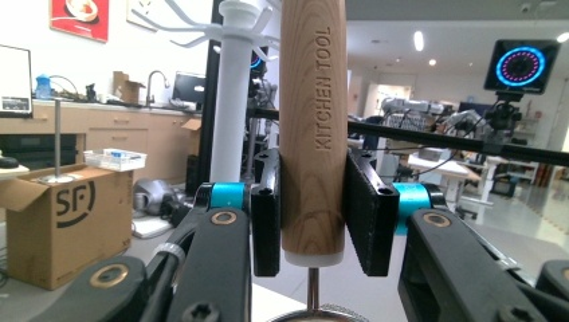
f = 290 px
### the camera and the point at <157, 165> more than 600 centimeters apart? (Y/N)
N

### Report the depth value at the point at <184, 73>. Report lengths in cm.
363.0 centimeters

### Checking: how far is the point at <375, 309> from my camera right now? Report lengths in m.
1.584 meters

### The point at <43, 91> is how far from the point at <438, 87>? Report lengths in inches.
212.4 inches

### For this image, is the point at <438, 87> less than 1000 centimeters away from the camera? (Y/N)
Y

